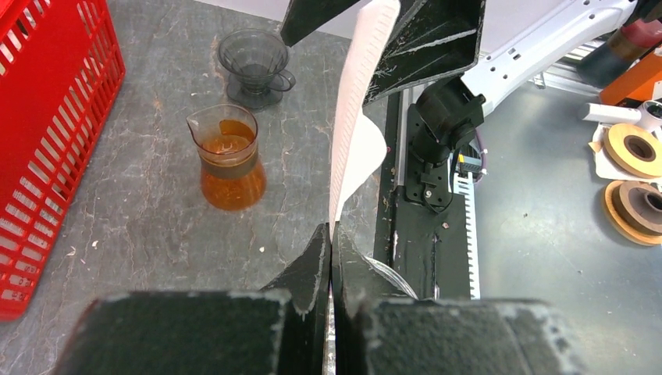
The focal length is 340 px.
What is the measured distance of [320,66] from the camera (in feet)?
2.06

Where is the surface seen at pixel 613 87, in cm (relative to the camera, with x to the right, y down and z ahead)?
(57.4, -21.0, 69.2)

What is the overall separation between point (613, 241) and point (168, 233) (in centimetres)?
68.5

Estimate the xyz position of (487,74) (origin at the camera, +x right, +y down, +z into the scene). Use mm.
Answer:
(193, -145, 429)

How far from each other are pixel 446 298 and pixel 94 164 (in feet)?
1.69

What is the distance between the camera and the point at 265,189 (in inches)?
19.21

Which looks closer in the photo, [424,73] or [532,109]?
[424,73]

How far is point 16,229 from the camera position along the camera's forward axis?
332mm

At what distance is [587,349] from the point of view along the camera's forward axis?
45.6 centimetres

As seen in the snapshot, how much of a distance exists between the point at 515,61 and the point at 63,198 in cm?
58.4

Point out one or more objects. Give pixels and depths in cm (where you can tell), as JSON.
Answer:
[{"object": "filter", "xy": [357, 133]}, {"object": "table", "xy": [149, 226], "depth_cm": 43.4}, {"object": "dark smoky cup", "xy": [254, 63], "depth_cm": 55.2}, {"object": "glass carafe", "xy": [229, 160]}]

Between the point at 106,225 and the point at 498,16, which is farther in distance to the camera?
the point at 498,16

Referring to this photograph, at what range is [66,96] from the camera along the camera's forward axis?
38.1 cm

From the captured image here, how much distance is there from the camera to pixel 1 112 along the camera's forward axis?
0.29m

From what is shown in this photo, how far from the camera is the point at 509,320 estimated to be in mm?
32

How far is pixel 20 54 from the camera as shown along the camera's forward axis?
0.30m

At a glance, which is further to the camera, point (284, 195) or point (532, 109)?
point (532, 109)

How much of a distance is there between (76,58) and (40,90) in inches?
3.07
